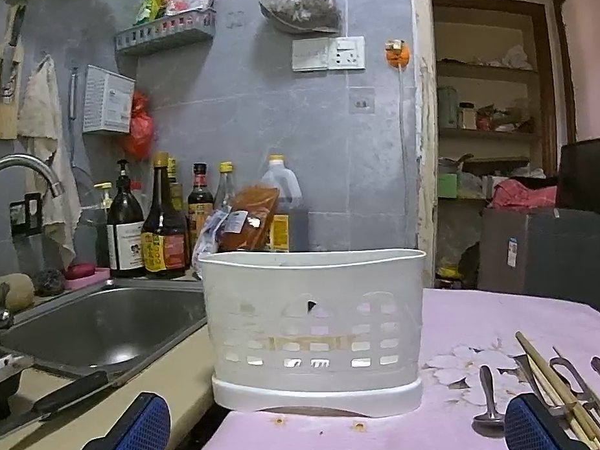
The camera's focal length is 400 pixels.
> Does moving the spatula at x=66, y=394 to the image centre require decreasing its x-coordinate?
No
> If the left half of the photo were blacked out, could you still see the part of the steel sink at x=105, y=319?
No
